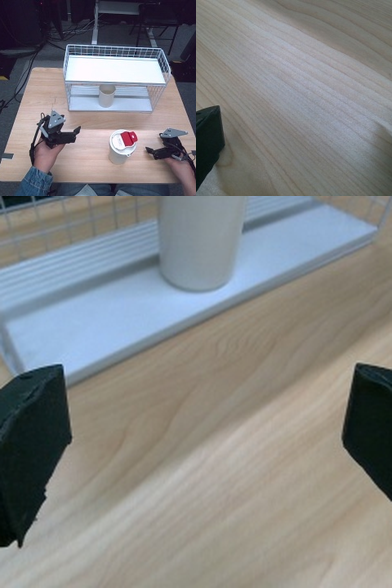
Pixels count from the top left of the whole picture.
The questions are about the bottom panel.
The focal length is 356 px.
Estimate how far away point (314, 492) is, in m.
0.21
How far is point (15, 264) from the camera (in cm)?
34.5
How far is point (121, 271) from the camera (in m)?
0.32
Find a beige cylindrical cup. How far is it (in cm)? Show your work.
Pixel: (200, 237)
Edge pixels: (159, 244), (237, 244)
Size in pixels = 237 − 159 = 78 px
Physical size ≈ 6.1 cm
Distance from the camera = focal length × physical size ÷ size in pixels = 356 × 6.1 ÷ 78 = 27.8 cm
